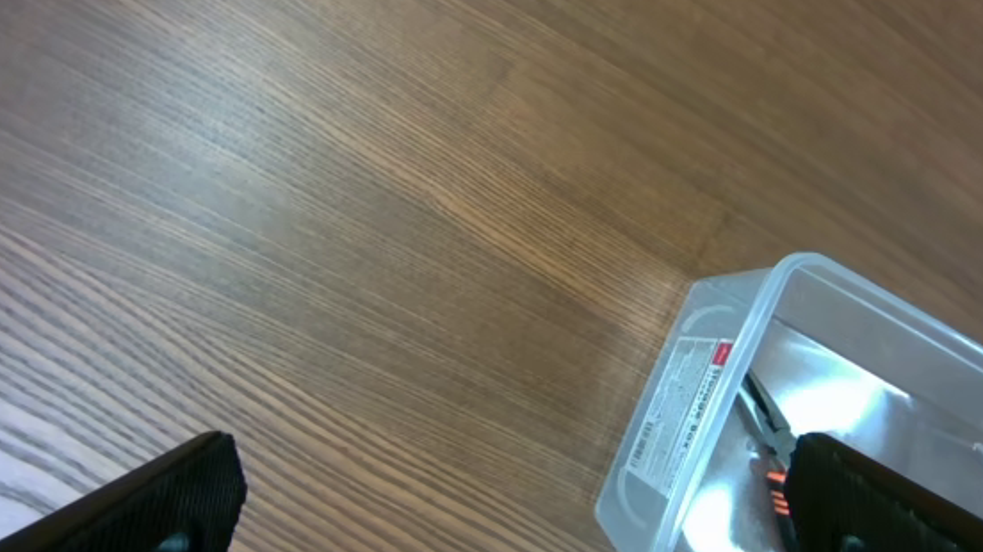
is the gripper right of the white rectangular paper label @ (x=698, y=358)
Yes or no? No
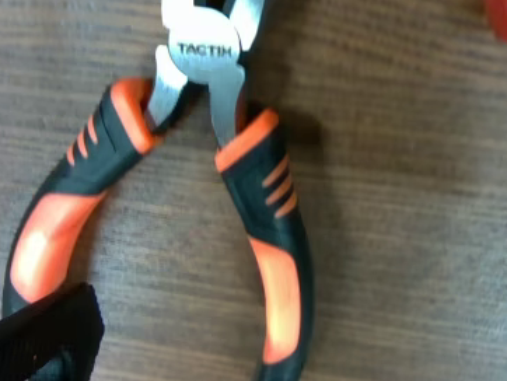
is the gripper right of the pliers @ (x=213, y=35)
Yes or no? Yes
